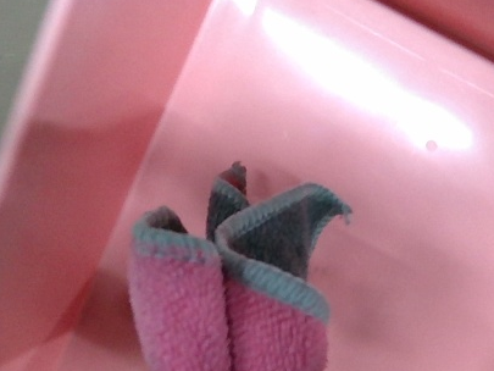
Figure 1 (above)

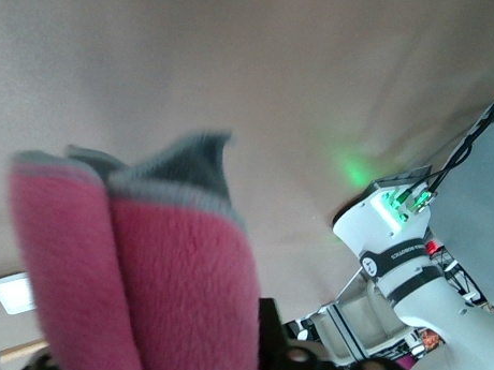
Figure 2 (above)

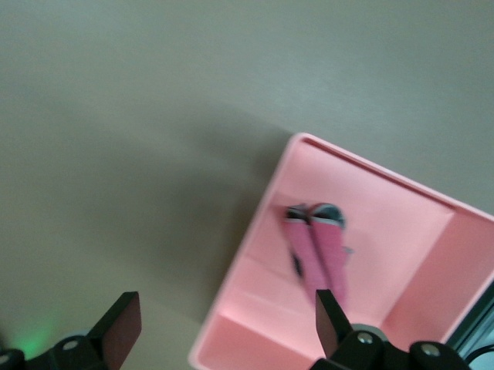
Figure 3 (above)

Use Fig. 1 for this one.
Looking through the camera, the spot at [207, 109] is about 9 inches away.
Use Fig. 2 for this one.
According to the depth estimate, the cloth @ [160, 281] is 4 inches from the camera.
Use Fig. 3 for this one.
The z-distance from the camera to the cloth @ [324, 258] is 15 inches.
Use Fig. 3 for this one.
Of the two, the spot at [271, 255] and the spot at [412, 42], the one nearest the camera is the spot at [412, 42].
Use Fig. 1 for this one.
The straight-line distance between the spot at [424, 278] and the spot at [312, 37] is 5 inches.
